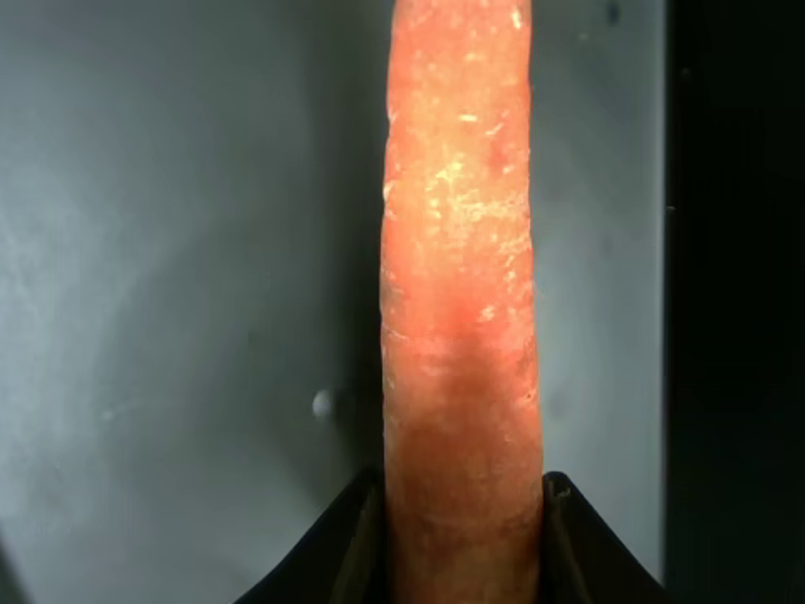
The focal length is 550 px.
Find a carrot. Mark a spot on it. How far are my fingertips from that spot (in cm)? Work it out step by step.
Where the fingertips would meet: at (459, 496), depth ≈ 9.5 cm
Carrot: at (457, 252), depth ≈ 7.6 cm
Ahead = object depth - fingertip depth = 7.6 - 9.5 = -1.9 cm
Right of the fingertips ≈ 0.0 cm
Down from the fingertips ≈ -4.1 cm
Straight-line distance = sqrt(ahead^2 + right^2 + down^2) = sqrt((-1.9)^2 + 0.0^2 + (-4.1)^2) = 4.5 cm
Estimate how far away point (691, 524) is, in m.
0.16
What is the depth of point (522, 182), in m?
0.08
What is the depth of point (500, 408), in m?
0.08
